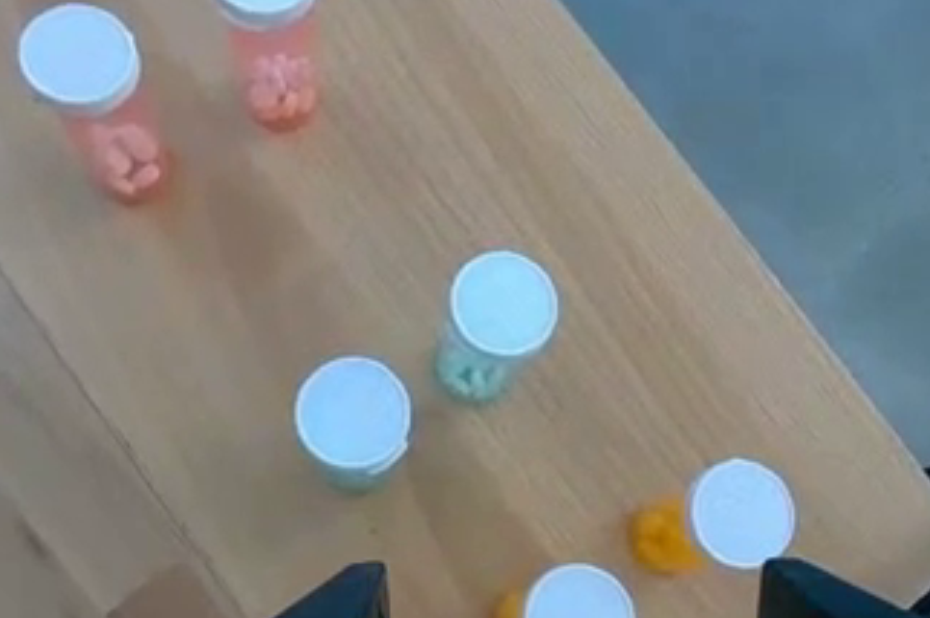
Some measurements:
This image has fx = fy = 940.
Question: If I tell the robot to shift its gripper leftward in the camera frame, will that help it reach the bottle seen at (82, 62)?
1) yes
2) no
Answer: 1

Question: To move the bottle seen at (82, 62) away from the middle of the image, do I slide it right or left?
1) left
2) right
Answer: 1

